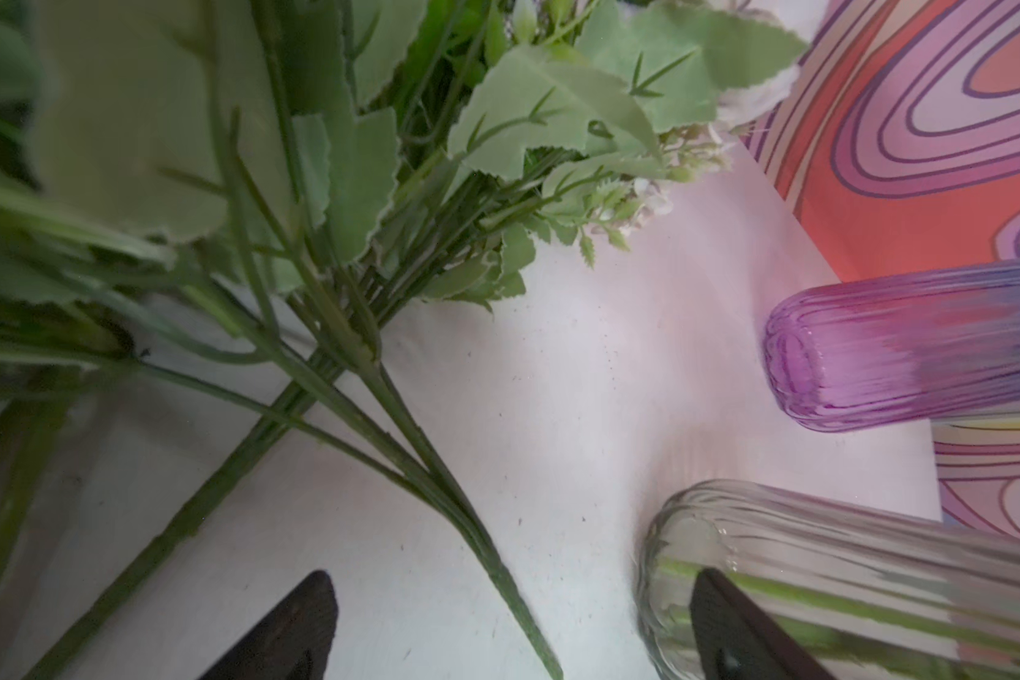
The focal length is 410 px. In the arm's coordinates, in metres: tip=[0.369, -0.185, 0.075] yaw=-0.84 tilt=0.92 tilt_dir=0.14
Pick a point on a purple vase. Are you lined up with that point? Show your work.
Purple vase: pixel (936, 343)
Going straight down, the gripper lands at: (402, 559)
Offset right in the picture ≈ 0.284 m
Offset up in the picture ≈ 0.098 m
Picture right, in the arm's axes = (cos(yaw), sin(yaw)) = (cos(-0.84), sin(-0.84)) = (0.667, -0.745)
Picture up, in the arm's axes = (-sin(yaw), cos(yaw)) = (0.745, 0.667)
Move = offset right × picture right + offset up × picture up = 0.284 × (0.667, -0.745) + 0.098 × (0.745, 0.667) = (0.262, -0.146) m
New position = tip + move = (0.369, -0.185) + (0.262, -0.146) = (0.631, -0.331) m
Distance to move = √(0.262² + (-0.146)²) = 0.300 m
Lined up (within 0.02 m)? 0.300 ≥ 0.02, so no
